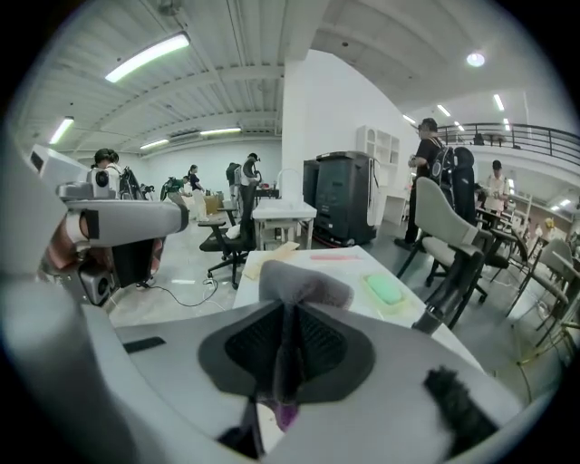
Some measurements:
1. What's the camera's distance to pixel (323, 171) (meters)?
1.45 m
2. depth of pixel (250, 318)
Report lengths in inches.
3 in
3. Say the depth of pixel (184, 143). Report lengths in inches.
130 in
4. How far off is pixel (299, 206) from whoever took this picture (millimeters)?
1171 mm
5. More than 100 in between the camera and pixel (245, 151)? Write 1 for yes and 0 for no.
1
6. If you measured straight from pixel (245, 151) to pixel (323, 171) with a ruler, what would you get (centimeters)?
370 cm
